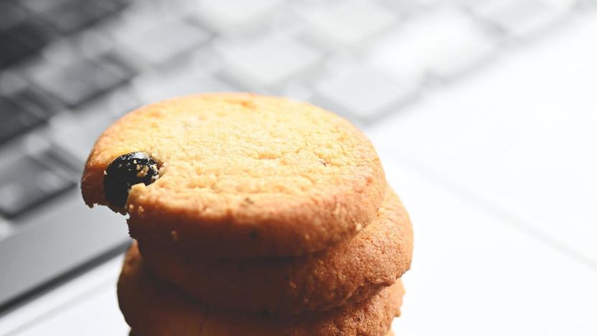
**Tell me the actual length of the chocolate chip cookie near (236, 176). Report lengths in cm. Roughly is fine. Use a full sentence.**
The longest measurement of the chocolate chip cookie near (236, 176) is around 4 cm.

